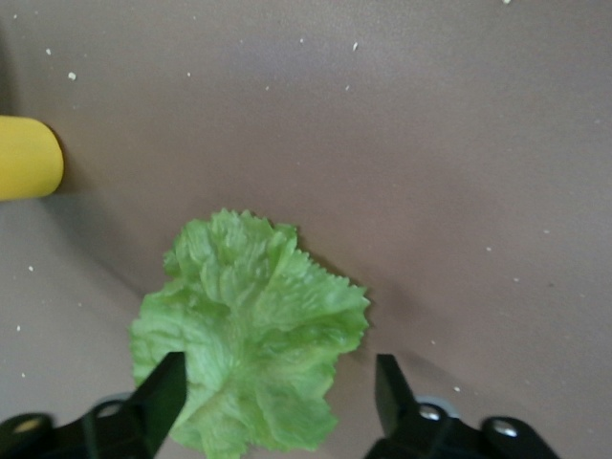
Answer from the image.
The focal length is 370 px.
Which way is the yellow squeeze bottle from the fingertips, left or right, and how far? Give it in inches.
Answer:
5.7 in left
How far does the lettuce sit from the gripper fingertips? Give it in inches.
Answer:
0.9 in
Does the hand have to go higher or lower in its camera image to point at the yellow squeeze bottle?
Answer:
up
how far forward must the claw go to be level with the yellow squeeze bottle
Give it in inches.
Answer:
2.2 in
